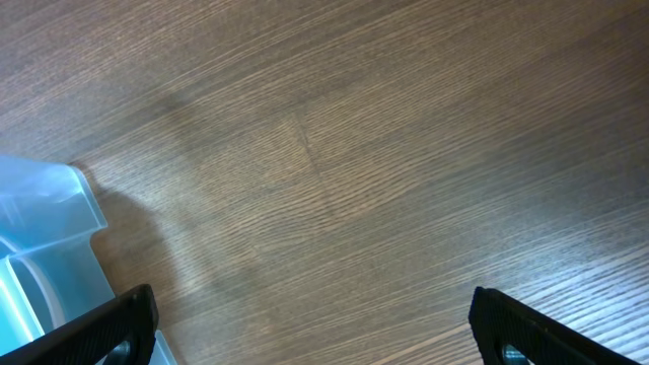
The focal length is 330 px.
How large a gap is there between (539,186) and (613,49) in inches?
4.91

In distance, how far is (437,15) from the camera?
273 millimetres

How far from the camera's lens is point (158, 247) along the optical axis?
289mm

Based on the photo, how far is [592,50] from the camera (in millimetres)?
266

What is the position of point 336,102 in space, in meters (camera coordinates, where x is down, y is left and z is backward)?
(-0.066, -0.012, -0.279)

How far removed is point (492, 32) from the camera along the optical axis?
27.0 cm

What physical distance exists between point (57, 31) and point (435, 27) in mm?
333

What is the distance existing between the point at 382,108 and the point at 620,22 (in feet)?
0.662

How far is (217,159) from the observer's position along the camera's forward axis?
0.285 meters

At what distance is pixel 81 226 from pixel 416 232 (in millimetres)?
284

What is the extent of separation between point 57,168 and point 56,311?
0.395 feet

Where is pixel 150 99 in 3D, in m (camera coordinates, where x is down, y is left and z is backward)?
(-0.072, 0.151, -0.288)

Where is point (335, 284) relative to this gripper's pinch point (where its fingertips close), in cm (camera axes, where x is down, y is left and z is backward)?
(5.3, -1.2, -18.5)

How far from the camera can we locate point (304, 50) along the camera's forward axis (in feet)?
0.918

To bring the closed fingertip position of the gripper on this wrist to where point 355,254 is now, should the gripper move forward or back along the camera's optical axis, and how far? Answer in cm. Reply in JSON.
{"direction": "forward", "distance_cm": 18.4}

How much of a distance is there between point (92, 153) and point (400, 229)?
0.279 meters

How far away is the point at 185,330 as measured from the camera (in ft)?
0.947

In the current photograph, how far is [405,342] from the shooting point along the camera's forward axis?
27.7 centimetres

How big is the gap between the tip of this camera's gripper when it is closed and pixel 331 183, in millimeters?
188

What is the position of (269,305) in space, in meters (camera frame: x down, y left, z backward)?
(0.108, 0.045, -0.284)

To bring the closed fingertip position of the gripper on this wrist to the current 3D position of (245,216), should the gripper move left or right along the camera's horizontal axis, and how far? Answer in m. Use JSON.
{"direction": "left", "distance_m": 0.065}

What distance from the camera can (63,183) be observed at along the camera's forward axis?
10.65 inches
